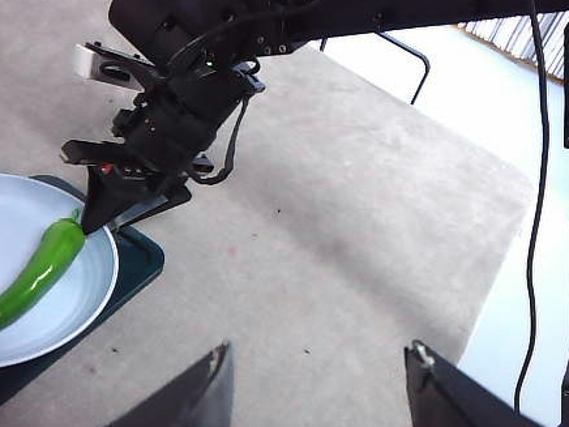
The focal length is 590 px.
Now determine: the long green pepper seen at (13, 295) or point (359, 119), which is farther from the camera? point (359, 119)
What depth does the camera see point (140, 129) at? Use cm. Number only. 49
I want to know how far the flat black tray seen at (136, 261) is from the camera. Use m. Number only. 0.56
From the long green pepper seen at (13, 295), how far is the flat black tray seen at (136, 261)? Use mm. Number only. 110
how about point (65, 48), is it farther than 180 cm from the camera No
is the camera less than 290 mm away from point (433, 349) No
